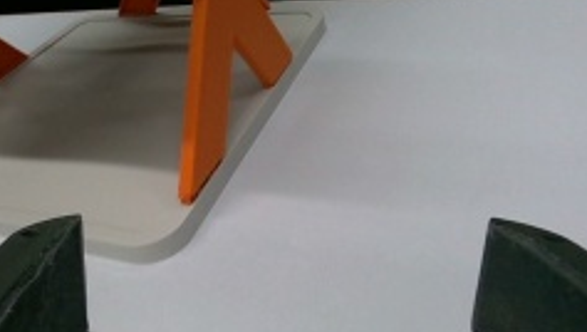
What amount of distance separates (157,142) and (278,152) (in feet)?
0.23

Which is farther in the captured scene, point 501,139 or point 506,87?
point 506,87

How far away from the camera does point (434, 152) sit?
10.96 inches

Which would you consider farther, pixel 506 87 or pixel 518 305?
pixel 506 87

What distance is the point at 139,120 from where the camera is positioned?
12.89 inches

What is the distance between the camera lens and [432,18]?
401 mm

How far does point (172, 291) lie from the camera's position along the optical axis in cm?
22.5

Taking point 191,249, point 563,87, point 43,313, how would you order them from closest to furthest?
point 43,313, point 191,249, point 563,87

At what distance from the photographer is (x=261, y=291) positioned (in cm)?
21.9

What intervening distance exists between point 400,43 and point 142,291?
245mm

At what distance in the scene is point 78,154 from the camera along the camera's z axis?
305mm

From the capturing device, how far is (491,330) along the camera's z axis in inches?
3.74

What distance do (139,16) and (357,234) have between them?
32.7cm

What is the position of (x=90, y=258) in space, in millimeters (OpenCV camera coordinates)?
(-98, 45, 247)

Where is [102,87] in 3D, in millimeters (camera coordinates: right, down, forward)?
(-135, -55, 373)

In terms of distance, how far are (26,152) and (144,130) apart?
0.08 m

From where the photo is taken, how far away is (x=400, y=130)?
0.979ft

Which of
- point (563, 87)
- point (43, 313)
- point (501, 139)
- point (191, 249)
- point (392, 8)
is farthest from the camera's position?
point (392, 8)

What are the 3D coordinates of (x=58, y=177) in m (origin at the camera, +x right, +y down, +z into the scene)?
(-0.133, 0.006, 0.291)

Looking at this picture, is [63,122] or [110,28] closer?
[63,122]

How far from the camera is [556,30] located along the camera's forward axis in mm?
360

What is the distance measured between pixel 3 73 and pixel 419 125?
1.058 ft

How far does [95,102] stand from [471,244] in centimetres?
25.4
